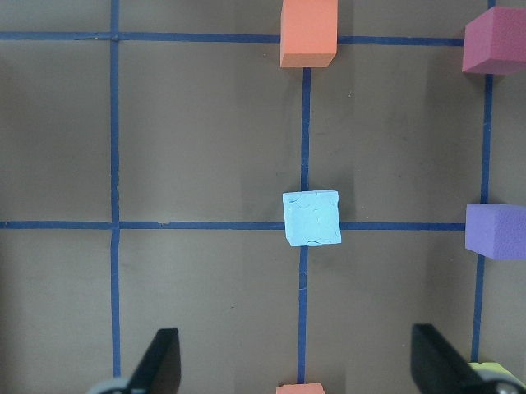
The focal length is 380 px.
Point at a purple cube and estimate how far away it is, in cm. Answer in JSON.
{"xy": [495, 230], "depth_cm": 44.3}
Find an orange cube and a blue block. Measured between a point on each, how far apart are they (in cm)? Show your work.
Orange cube: at (308, 32), depth ~ 42.4 cm
Blue block: at (311, 218), depth ~ 43.8 cm
Difference across the image ~ 20.8 cm
Depth difference = 43.8 - 42.4 = 1.4 cm
Straight-line distance = sqrt(difference across the image**2 + depth difference**2) = sqrt(20.8**2 + 1.4**2) = 20.8 cm
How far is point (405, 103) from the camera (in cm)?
49.1
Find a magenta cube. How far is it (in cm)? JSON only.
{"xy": [493, 40], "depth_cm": 42.9}
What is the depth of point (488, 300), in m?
0.513
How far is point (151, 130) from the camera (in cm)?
48.7
